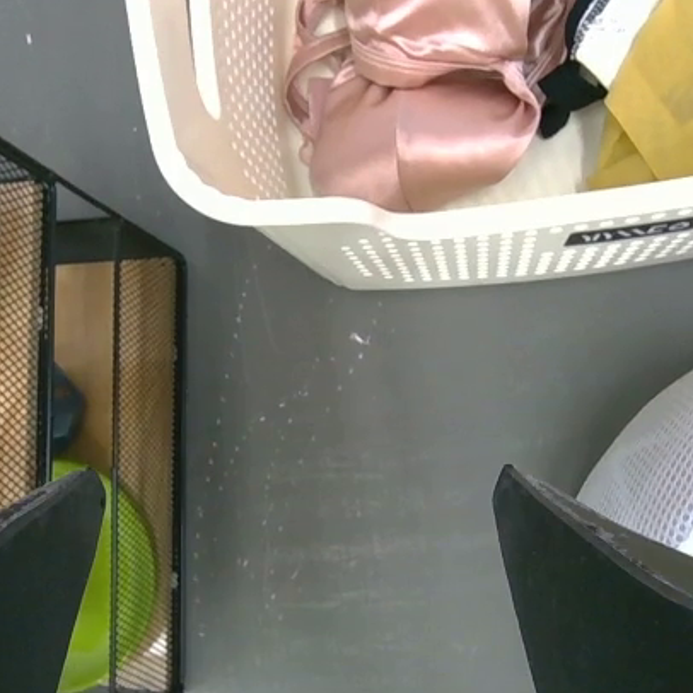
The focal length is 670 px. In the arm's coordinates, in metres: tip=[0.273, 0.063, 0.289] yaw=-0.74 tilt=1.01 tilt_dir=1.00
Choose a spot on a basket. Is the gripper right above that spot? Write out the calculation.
Basket: pixel (214, 52)
Going straight down, the gripper lands at: (418, 474)
Error right in the image ≈ -0.080 m
Error up in the image ≈ 0.200 m
Image right, in the arm's axes = (cos(yaw), sin(yaw)) = (cos(-0.74), sin(-0.74)) = (0.738, -0.674)
Image up, in the arm's axes = (-sin(yaw), cos(yaw)) = (0.674, 0.738)
Move = error right * image right + error up * image up = -0.080 * (0.738, -0.674) + 0.200 * (0.674, 0.738) = (0.076, 0.202) m
Goal = tip + move = (0.273, 0.063) + (0.076, 0.202) = (0.349, 0.265) m
Distance to move = sqrt(0.076^2 + 0.202^2) = 0.216 m
Lined up (within 0.02 m)? 0.216 >= 0.02, so no
